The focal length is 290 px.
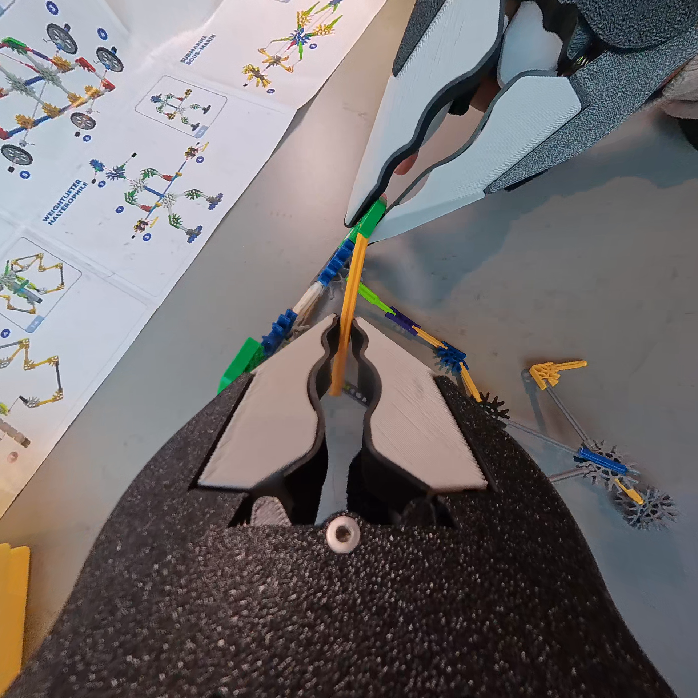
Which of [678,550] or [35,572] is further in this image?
[35,572]

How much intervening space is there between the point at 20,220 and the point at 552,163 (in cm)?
36.3

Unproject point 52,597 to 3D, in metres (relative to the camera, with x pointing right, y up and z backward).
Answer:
(-0.169, -0.142, -0.167)

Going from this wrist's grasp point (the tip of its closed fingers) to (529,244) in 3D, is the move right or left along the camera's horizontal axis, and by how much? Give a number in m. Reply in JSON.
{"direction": "right", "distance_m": 0.121}

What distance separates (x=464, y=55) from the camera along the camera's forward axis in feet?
0.375

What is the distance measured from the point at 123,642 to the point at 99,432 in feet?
0.651

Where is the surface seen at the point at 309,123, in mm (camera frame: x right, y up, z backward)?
(-32, 184, -239)

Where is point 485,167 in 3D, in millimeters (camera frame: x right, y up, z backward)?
(59, 79, -127)

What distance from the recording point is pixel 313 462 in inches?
2.79

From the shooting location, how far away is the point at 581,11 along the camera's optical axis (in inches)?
3.87

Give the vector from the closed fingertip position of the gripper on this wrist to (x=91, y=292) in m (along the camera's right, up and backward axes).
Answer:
(-0.189, 0.027, -0.062)

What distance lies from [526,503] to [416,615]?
33 millimetres

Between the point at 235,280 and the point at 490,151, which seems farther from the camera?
the point at 235,280

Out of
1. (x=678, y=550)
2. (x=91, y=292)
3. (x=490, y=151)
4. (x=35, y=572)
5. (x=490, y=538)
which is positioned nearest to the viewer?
(x=490, y=538)

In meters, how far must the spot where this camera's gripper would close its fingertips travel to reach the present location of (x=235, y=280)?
0.105

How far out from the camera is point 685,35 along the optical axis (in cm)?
9.7

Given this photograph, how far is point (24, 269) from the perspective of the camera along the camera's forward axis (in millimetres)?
223

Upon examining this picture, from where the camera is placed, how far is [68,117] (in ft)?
0.810

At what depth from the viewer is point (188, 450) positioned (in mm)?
71

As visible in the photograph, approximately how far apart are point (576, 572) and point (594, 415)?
154 millimetres

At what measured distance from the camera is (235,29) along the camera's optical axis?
10.72 inches

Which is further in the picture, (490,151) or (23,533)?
(23,533)

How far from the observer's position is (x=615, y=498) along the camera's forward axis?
15.6 centimetres

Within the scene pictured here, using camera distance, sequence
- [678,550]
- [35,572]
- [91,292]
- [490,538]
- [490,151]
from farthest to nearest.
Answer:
[91,292], [35,572], [678,550], [490,151], [490,538]

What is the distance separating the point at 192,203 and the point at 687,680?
0.398 m

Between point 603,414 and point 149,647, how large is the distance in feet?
0.702

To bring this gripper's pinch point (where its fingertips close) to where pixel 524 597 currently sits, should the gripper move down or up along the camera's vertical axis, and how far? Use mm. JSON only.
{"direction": "down", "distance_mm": 52}
